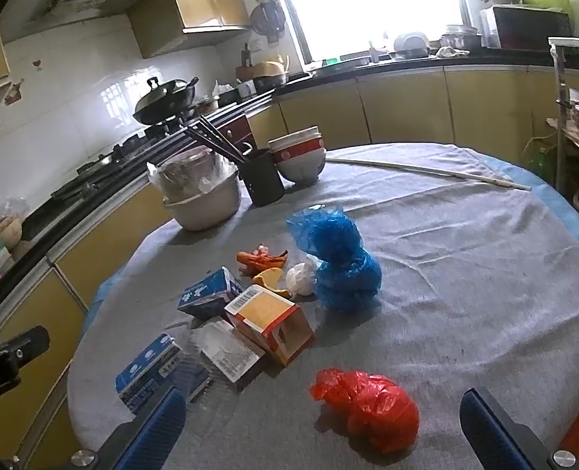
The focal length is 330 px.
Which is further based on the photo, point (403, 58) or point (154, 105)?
point (403, 58)

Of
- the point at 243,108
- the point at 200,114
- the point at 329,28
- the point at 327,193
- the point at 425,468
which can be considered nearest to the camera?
the point at 425,468

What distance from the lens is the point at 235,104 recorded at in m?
1.47

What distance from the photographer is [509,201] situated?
1.405ft

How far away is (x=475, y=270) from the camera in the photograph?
336 millimetres

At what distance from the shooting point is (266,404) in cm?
27.7

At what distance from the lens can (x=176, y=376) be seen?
302 mm

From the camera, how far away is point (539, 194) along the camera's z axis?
0.42 metres

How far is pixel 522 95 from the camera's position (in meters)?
1.20

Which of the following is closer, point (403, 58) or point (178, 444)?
point (178, 444)

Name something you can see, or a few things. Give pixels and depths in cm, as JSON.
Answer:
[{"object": "bench", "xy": [477, 299], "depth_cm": 30.0}, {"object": "red bag", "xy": [369, 409], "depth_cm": 19.4}]

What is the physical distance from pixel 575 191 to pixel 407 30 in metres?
1.13

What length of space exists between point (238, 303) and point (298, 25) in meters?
2.23

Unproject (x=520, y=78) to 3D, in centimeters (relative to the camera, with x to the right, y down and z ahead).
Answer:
(104.4, -80.5, 116.4)

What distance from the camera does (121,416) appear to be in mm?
312

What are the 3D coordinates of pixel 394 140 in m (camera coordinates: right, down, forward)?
(0.518, -0.494, 1.579)

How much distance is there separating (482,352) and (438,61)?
151.7 centimetres

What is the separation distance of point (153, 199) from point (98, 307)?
1.368 feet
